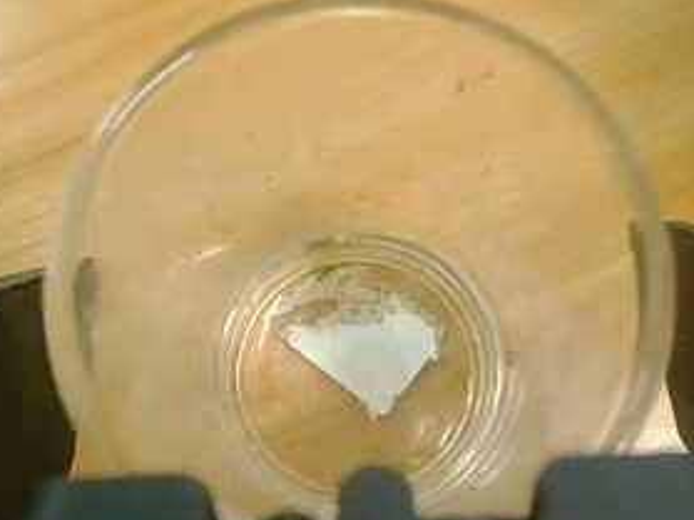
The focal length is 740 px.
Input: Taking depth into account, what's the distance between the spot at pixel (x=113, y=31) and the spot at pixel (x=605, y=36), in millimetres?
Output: Roughly 122 mm in a straight line.
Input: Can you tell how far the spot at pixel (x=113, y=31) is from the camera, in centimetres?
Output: Roughly 18.8 cm from the viewpoint.
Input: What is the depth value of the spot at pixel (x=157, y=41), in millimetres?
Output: It's about 187 mm away.
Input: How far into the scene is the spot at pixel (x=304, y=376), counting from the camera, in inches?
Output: Estimated at 6.3 in.
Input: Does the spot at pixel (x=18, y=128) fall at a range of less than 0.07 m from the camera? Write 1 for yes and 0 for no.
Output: 0
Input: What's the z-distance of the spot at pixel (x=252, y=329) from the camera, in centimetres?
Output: Roughly 15.7 cm from the viewpoint.
